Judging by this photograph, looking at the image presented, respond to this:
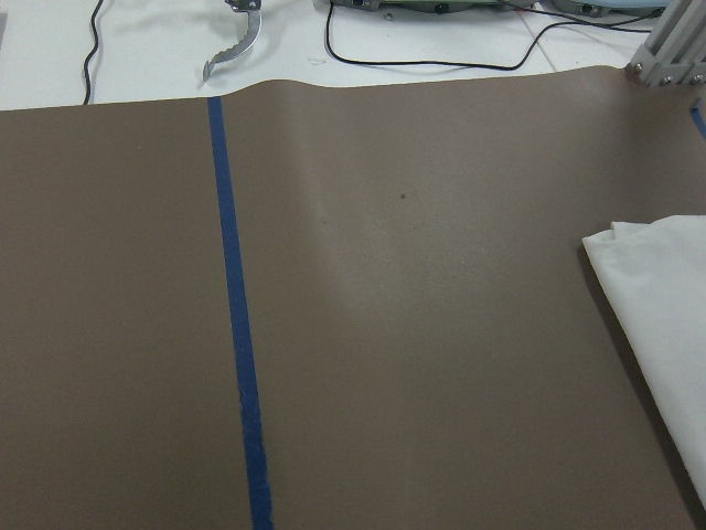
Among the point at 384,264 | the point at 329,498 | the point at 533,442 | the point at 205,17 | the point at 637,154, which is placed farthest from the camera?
the point at 205,17

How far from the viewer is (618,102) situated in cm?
44.0

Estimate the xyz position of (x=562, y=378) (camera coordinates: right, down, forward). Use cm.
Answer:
(12.1, 6.4, 29.9)

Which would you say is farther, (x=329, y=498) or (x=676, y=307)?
(x=676, y=307)

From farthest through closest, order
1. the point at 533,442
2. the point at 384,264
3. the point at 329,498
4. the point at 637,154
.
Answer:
the point at 637,154
the point at 384,264
the point at 533,442
the point at 329,498

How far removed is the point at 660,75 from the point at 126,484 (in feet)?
1.644

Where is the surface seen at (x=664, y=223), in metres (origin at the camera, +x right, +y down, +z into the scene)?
(0.212, -0.030, 0.350)

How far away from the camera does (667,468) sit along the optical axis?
0.907ft

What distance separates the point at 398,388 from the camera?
287 millimetres

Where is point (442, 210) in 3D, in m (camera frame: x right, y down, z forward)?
(0.062, -0.040, 0.358)

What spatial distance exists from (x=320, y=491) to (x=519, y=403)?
0.120 metres

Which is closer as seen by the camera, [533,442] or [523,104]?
[533,442]

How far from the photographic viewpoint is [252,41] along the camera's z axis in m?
0.575

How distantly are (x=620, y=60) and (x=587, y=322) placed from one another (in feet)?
1.616

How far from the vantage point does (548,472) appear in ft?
0.885

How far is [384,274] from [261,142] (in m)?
0.138

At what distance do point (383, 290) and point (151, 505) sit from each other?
6.64 inches

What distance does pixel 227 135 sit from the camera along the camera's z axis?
375 mm

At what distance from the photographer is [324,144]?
380mm

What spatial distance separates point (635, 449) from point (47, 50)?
65.7 centimetres

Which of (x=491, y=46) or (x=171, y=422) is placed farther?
(x=491, y=46)

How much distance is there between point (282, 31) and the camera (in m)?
0.617

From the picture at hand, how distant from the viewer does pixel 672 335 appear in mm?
320
